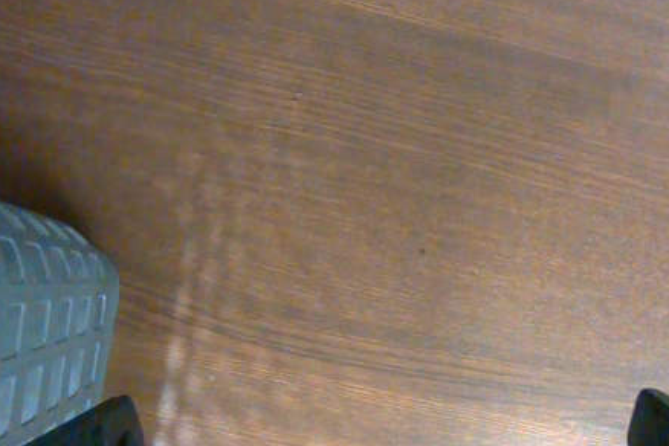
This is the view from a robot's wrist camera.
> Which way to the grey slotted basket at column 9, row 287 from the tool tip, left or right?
Left.
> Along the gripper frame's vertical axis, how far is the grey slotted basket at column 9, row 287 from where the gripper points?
Down 4.4 cm.
